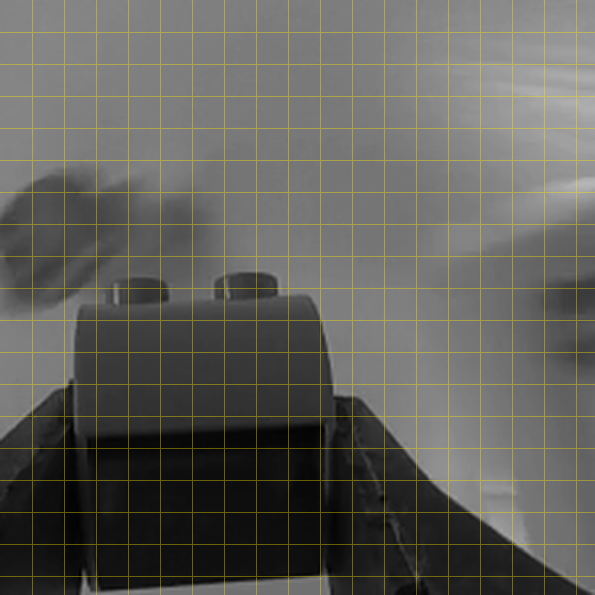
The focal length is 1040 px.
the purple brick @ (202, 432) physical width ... 3.2 centimeters.
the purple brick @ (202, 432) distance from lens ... 12.8 centimeters.
